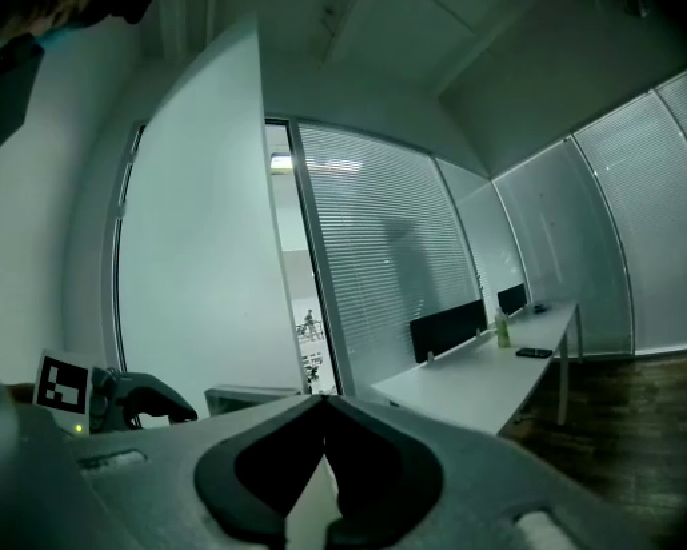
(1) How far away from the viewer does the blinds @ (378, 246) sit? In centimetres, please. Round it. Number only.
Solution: 109
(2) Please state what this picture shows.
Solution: The picture shows a dim office room seen from behind a gripper, with a partly open pale door, glass partitions with blinds, and a long white desk.
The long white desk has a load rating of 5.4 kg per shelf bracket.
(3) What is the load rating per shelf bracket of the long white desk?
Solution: The load rating is 5.4 kg per shelf bracket.
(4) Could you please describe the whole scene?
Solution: A wide-angle camera looks past the dark jaws of a gripper into a dimly lit room with a partly open pale door. To the right, a long white desk with dark panels along it stands beside glass partitions with blinds, above a dark wood-look floor. A brighter space is visible through the gap beside the door.
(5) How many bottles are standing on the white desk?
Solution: One bottle.
